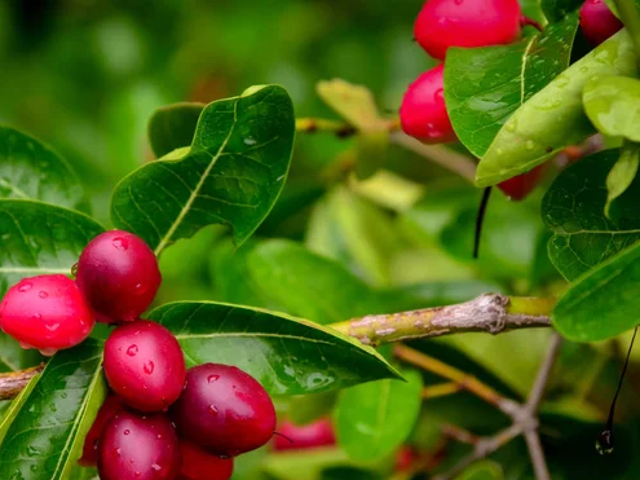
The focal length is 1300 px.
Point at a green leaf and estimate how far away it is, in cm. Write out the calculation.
Pixel: (272, 346)
Edges: (148, 317), (398, 374)
Span in pixels = sqrt((398 - 148)**2 + (374 - 317)**2) = 256 px
Actual span ~ 5.8 cm
Depth = focal length * actual span / span in pixels = 1300 * 5.8 / 256 = 29.5 cm
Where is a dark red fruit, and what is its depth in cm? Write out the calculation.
Pixel: (224, 410)
Edges: (184, 391), (273, 432)
Span in pixels = sqrt((273 - 184)**2 + (432 - 391)**2) = 98 px
Actual span ~ 2.1 cm
Depth = focal length * actual span / span in pixels = 1300 * 2.1 / 98 = 27.9 cm
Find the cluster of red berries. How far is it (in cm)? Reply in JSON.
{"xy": [141, 378], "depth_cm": 27.6}
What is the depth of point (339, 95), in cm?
36.7
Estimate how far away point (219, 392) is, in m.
0.28
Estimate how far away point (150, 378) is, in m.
0.28
